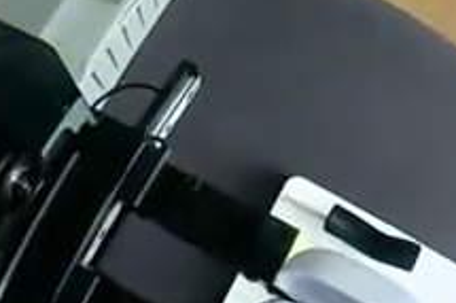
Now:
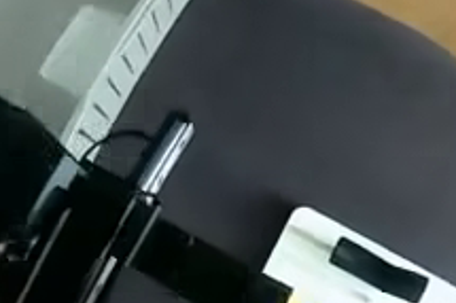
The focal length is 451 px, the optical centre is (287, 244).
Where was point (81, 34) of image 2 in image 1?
[79, 8]
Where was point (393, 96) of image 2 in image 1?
[385, 73]
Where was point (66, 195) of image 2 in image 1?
[75, 139]
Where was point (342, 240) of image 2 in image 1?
[336, 208]
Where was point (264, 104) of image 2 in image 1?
[259, 78]
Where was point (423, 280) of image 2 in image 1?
[415, 249]
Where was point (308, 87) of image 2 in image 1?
[303, 63]
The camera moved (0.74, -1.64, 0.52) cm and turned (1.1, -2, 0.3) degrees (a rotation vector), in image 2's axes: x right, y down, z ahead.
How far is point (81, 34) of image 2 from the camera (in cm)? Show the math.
Same point in image 1: (79, 8)
Lens distortion: too large to triangulate
Depth by eye: about 33.2 cm
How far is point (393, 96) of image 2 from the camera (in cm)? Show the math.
Same point in image 1: (385, 73)
Lens distortion: too large to triangulate
Depth by eye: about 34.3 cm
